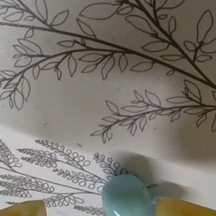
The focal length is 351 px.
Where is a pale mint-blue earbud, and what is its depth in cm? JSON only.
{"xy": [128, 206], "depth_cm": 10.3}
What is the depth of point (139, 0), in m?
0.079
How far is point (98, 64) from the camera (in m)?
0.090
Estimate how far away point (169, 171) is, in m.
0.107
